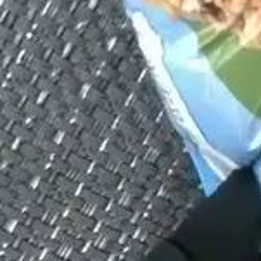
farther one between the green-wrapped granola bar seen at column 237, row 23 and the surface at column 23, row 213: The surface at column 23, row 213
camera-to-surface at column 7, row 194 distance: 0.12 metres
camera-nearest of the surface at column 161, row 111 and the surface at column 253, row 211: The surface at column 253, row 211
